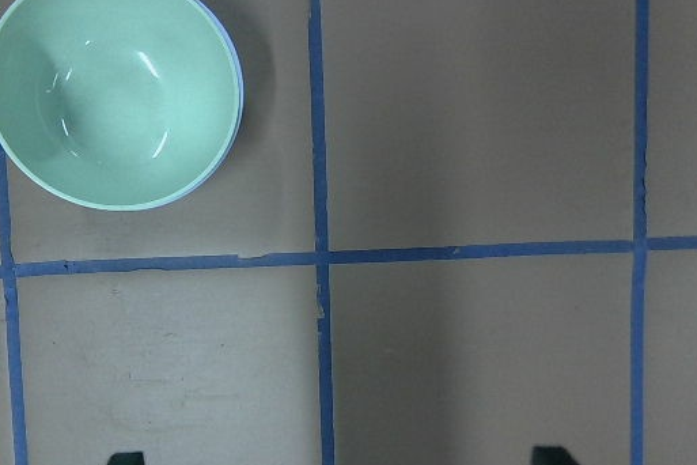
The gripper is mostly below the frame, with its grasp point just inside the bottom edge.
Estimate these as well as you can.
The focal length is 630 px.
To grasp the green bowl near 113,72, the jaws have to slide left.
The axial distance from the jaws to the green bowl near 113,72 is 319 mm.
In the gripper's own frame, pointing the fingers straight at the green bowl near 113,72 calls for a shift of 141 mm left and 143 mm up.
